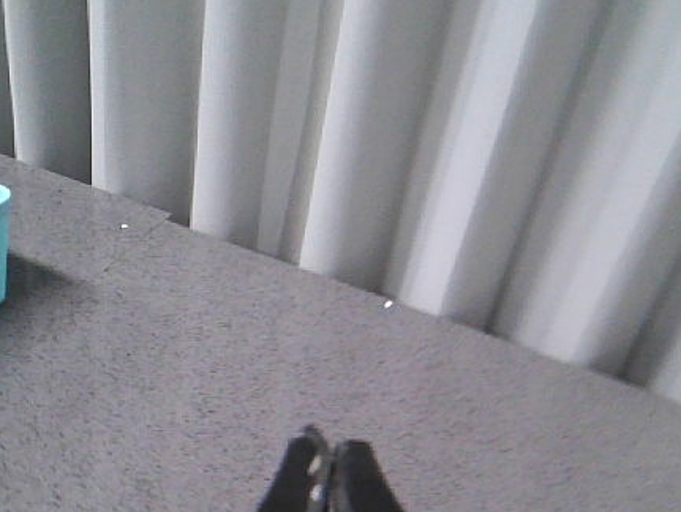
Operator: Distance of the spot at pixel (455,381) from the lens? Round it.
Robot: around 66 centimetres
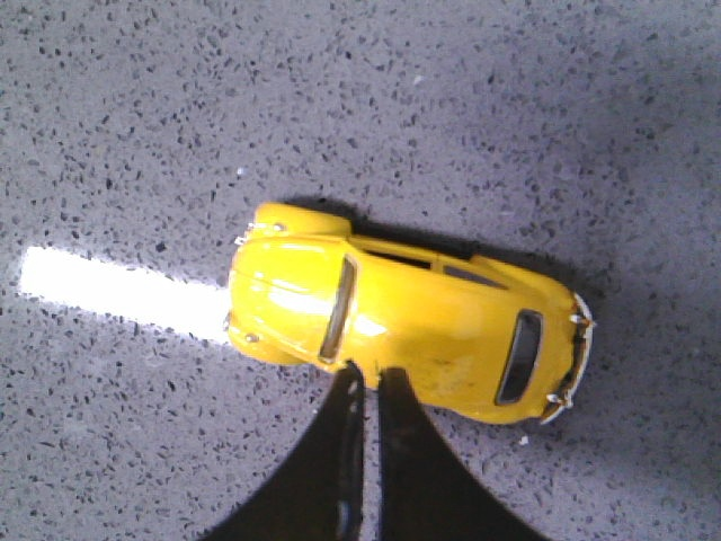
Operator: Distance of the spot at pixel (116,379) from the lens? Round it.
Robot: around 19 centimetres
